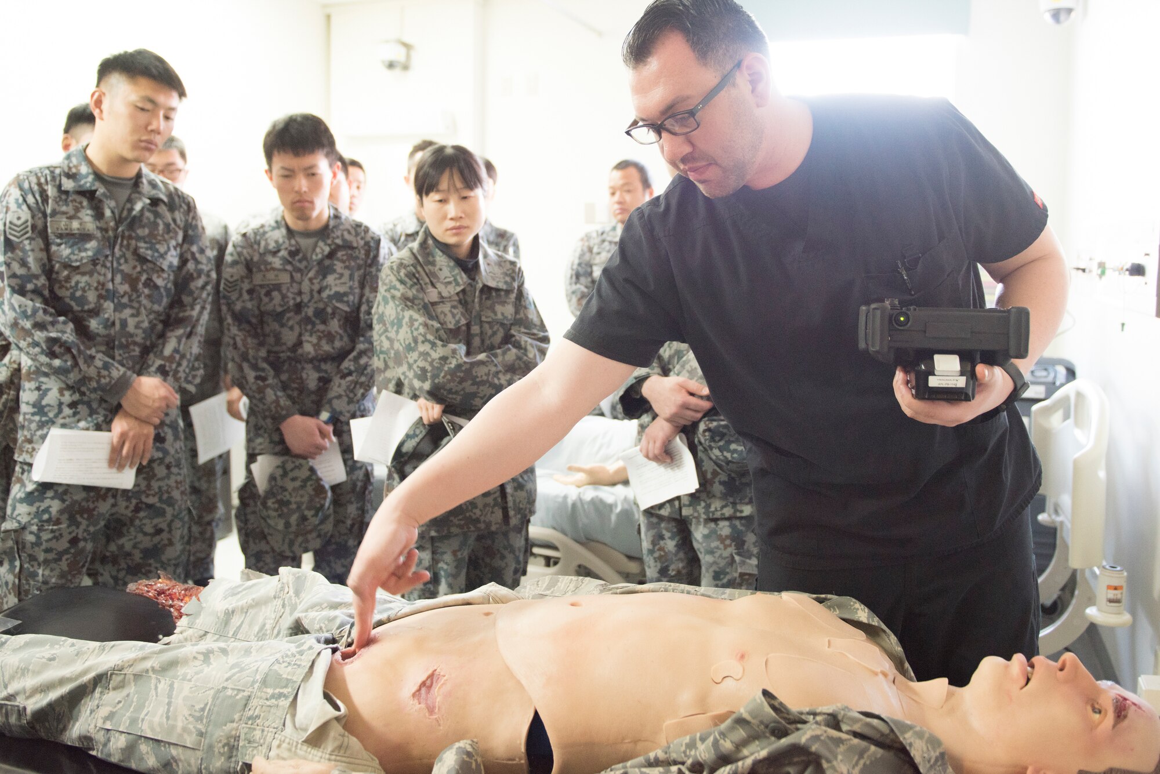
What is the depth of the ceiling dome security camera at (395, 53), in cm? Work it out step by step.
Edge pixels: (377, 47), (413, 47)
Physical size ~ 23.4 cm
Apparent size = 413 - 377 = 36 px
Focal length ~ 830 px
Distance = focal length * physical size / apparent size = 830 * 23.4 / 36 = 539.5 cm
